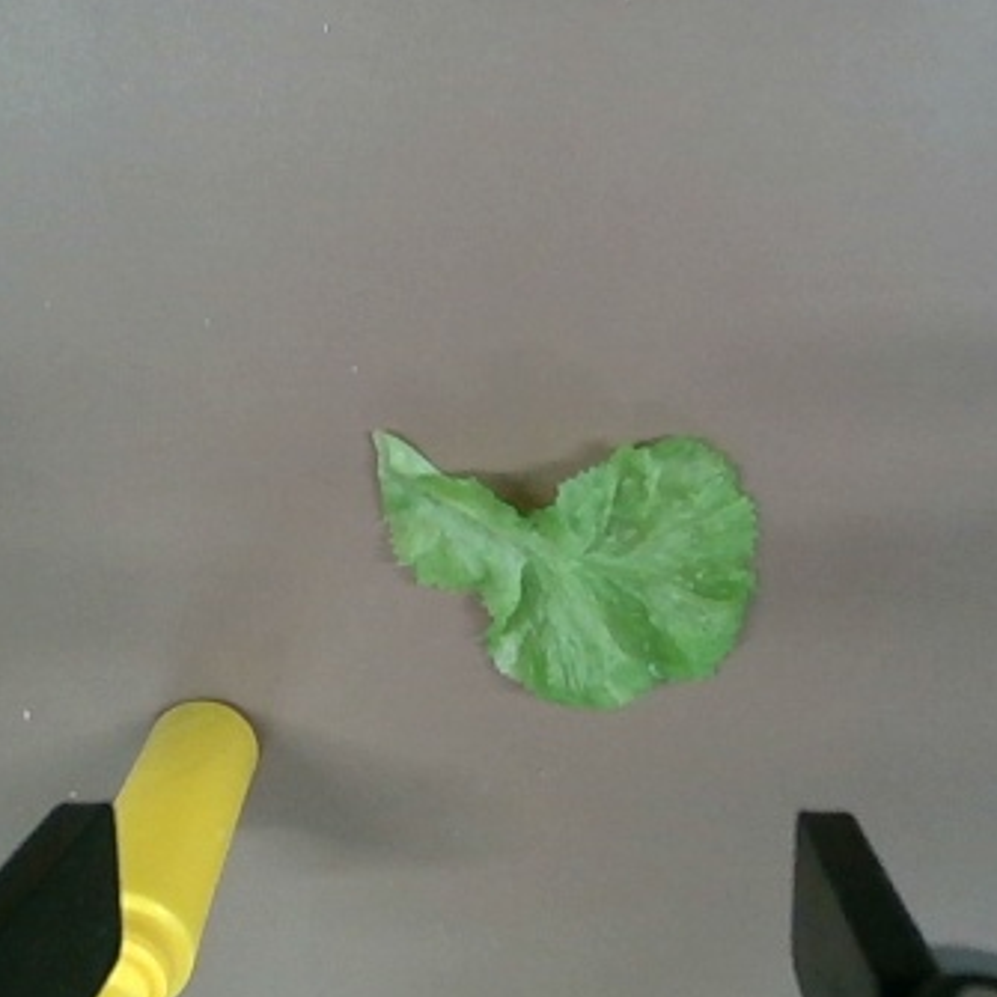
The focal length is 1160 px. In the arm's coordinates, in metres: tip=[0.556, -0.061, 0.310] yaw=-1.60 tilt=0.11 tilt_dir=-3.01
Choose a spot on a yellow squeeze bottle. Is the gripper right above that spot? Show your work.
Yellow squeeze bottle: pixel (183, 799)
Going straight down, the gripper lands at: (495, 397)
Gap right in the image ≈ -0.120 m
Gap up in the image ≈ -0.140 m
Image right, in the arm's axes = (cos(yaw), sin(yaw)) = (cos(-1.60), sin(-1.60)) = (-0.029, -1.000)
Image up, in the arm's axes = (-sin(yaw), cos(yaw)) = (1.000, -0.029)
Move = gap right × image right + gap up × image up = -0.120 × (-0.029, -1.000) + (-0.140) × (1.000, -0.029) = (-0.137, 0.124) m
New position = tip + move = (0.556, -0.061) + (-0.137, 0.124) = (0.419, 0.063) m
Distance to move = √((-0.137)² + 0.124²) = 0.185 m
Lined up (within 0.02 m)? 0.185 ≥ 0.02, so no
